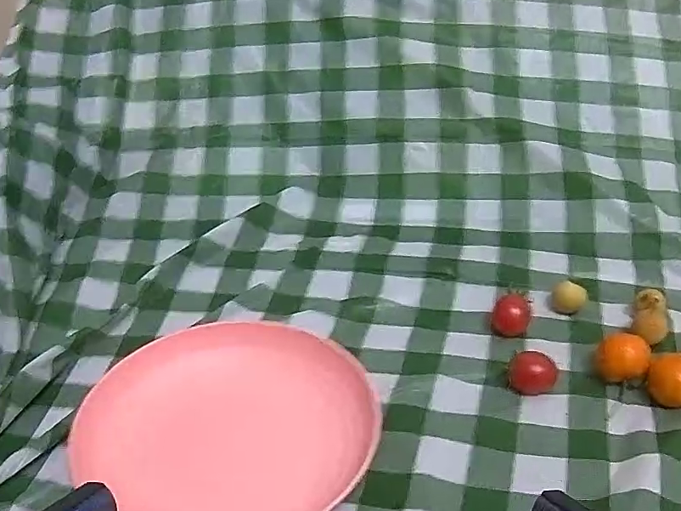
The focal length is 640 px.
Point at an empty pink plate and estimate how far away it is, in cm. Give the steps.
Position in the image: (226, 450)
Edge pixels: (67, 464), (382, 413)
Size in pixels = √((382 - 67)² + (464 - 413)²) = 319 px
True size ≈ 20.2 cm
Distance from the camera = focal length · true size / size in pixels = 640 · 20.2 / 319 = 40.5 cm
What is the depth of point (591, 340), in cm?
46.2
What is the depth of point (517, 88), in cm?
58.9
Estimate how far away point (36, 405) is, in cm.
44.9
